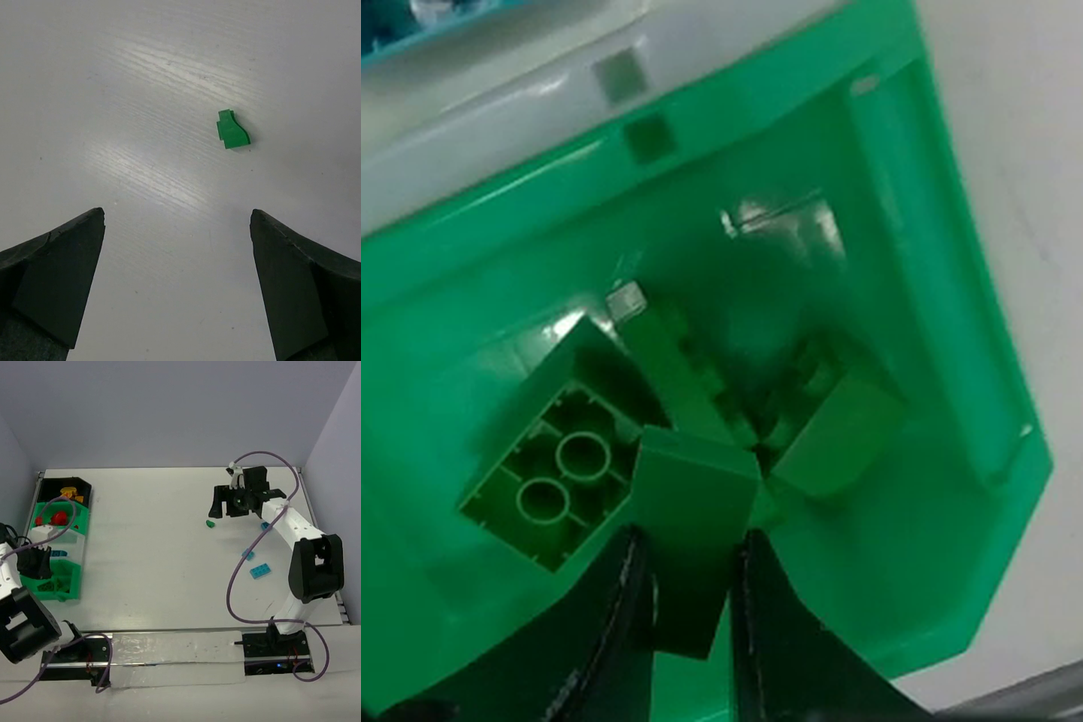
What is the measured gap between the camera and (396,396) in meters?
0.229

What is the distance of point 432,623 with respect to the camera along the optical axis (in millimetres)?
238

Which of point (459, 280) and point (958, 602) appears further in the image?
point (459, 280)

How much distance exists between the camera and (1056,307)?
238 millimetres

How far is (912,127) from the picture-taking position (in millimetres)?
181

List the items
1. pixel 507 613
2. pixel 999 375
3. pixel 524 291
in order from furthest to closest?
1. pixel 507 613
2. pixel 524 291
3. pixel 999 375

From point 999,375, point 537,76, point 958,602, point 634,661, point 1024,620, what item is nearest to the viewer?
point 634,661

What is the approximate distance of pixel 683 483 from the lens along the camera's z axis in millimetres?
137

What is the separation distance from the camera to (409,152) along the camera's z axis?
0.449ft

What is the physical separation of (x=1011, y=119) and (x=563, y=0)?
10.8cm

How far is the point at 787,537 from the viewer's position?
0.218 metres

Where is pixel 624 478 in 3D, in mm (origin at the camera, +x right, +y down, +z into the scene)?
(-24, 29, 218)

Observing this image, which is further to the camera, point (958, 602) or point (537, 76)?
point (958, 602)

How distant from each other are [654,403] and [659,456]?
84 millimetres

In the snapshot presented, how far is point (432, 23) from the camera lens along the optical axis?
16.9 centimetres

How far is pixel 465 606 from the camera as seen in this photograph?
249 millimetres

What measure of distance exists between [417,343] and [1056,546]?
192mm

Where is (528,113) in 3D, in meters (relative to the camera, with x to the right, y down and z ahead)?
(-0.029, -0.036, 0.136)

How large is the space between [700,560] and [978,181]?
132 millimetres

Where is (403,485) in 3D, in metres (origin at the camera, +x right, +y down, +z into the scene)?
(-0.085, 0.033, 0.237)

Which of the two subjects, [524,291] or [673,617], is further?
[524,291]

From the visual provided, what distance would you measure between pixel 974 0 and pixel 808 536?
0.426 ft

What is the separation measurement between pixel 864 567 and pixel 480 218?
4.46 inches
